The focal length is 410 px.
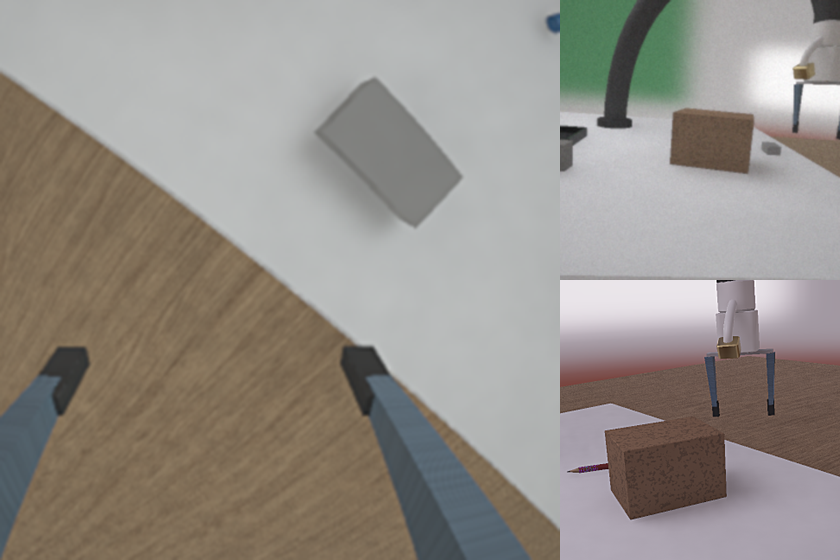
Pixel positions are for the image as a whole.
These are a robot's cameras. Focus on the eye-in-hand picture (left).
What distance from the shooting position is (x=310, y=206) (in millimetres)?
152

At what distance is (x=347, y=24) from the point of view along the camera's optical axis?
0.130 m

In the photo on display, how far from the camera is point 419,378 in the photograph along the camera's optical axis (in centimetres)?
18.4

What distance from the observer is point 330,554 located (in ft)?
4.268

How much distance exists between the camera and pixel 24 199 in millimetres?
779

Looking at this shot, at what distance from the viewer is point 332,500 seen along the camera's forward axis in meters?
1.175

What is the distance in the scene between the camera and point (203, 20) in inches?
4.92

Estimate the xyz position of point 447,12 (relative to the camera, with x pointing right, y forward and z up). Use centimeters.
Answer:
(7.0, 12.9, 10.6)

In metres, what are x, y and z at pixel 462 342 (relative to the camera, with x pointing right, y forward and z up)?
(0.088, 0.180, -0.029)

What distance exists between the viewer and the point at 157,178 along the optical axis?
0.143 meters

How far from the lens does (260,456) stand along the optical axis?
108.0 centimetres

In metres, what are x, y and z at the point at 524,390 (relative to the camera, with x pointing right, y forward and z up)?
(0.140, 0.196, -0.059)
